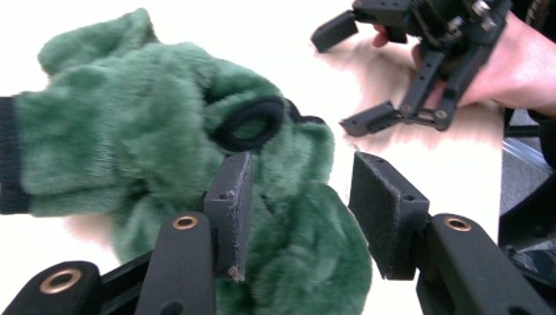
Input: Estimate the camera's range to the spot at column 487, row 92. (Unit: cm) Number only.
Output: 21.6
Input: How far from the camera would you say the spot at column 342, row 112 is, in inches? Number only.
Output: 9.6
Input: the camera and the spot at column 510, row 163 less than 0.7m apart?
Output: No.
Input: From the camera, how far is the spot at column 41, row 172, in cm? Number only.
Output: 12.7
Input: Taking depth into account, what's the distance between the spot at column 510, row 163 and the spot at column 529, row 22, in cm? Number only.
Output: 120.2
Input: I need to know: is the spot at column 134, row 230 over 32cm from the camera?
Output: No.
